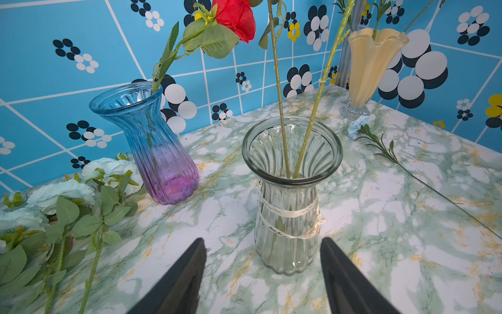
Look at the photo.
1. Give the distance from the end effector fingertips to the thick green stem at 51,296. I need it in cm.
40.4 centimetres.
